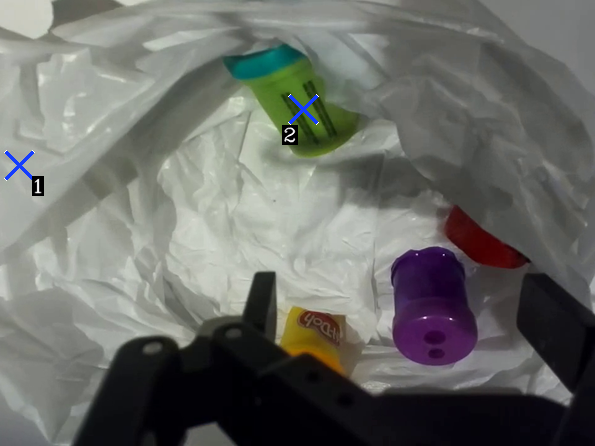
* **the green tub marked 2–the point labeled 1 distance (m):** 0.116
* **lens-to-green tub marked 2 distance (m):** 0.198
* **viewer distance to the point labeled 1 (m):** 0.182
